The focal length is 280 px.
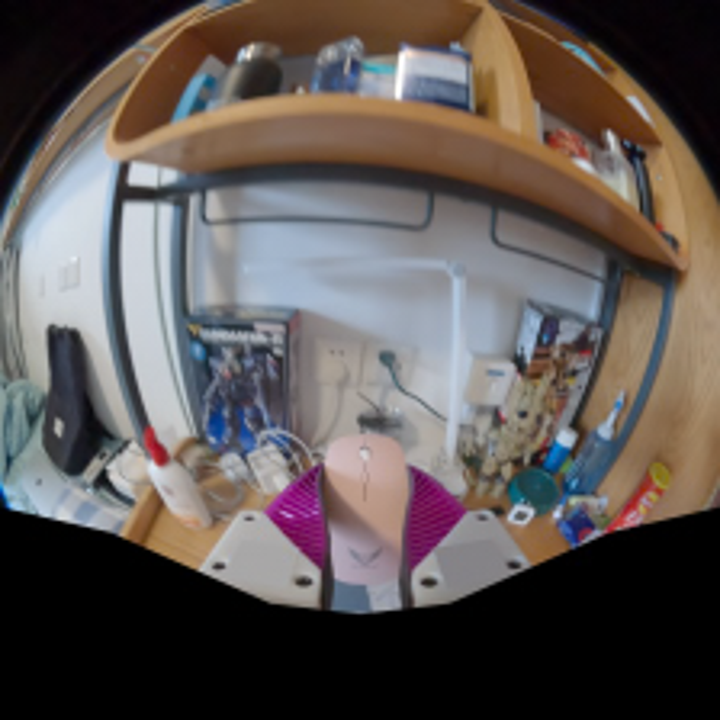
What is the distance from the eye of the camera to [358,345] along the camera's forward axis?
20.15 inches

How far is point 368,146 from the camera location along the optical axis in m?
0.215

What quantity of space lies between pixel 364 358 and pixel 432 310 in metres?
0.152

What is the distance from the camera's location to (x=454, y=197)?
29.5 centimetres

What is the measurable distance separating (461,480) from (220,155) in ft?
2.147

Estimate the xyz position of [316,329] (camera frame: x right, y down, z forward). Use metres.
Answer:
(-0.080, -0.054, 0.503)

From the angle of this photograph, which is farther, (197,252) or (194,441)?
(194,441)

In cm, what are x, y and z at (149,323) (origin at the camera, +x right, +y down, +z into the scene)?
(-48.1, -8.2, 50.1)

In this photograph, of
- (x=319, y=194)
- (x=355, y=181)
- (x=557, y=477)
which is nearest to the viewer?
(x=355, y=181)

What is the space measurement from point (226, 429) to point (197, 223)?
0.406m

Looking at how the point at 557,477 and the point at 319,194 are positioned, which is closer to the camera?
the point at 319,194

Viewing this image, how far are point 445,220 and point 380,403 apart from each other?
14.45 inches

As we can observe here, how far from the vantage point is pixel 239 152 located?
21.8cm

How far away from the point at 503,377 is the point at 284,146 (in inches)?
19.81

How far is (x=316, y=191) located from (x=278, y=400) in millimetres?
366

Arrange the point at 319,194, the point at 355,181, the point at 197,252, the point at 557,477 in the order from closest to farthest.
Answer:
the point at 355,181
the point at 319,194
the point at 197,252
the point at 557,477

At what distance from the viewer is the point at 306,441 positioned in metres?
0.599

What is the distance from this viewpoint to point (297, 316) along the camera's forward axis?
46.5 cm

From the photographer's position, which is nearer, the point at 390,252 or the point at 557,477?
the point at 390,252

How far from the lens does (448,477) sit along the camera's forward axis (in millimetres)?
510

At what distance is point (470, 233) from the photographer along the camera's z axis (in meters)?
0.431

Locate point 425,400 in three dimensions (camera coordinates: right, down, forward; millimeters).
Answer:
(133, 84, 562)

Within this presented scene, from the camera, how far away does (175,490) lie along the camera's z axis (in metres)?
0.309
